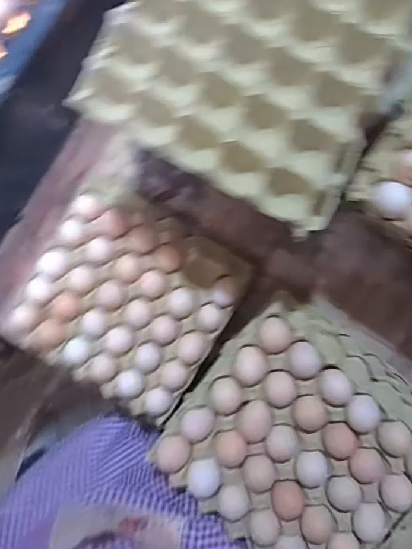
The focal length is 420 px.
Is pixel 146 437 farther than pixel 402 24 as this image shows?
Yes

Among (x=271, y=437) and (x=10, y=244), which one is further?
(x=10, y=244)

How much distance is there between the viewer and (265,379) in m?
0.56

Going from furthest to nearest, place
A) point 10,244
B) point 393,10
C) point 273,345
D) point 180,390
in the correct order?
point 10,244 → point 180,390 → point 273,345 → point 393,10

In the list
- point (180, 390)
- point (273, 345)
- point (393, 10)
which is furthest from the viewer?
point (180, 390)

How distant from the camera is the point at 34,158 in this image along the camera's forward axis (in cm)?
70.6

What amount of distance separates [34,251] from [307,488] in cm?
55.9

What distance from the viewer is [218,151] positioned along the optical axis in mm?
413

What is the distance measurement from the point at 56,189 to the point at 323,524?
648 mm

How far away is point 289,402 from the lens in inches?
22.29

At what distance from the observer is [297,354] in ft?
1.84

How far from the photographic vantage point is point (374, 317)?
705mm

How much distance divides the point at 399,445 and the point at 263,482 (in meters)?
0.18

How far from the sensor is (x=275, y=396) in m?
0.57

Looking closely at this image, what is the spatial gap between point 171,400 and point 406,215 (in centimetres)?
43.6

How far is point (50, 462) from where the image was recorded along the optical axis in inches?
30.94

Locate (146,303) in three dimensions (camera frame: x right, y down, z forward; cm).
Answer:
(-8.6, 4.0, 67.4)

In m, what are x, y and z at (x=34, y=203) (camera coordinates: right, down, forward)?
(-0.289, -0.127, 0.753)

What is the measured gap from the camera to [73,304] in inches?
26.85

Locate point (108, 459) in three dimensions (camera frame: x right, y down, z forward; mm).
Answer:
(-153, 294, 769)

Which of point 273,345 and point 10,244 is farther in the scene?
point 10,244

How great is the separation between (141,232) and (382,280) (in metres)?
0.40

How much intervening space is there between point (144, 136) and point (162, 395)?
0.41 m
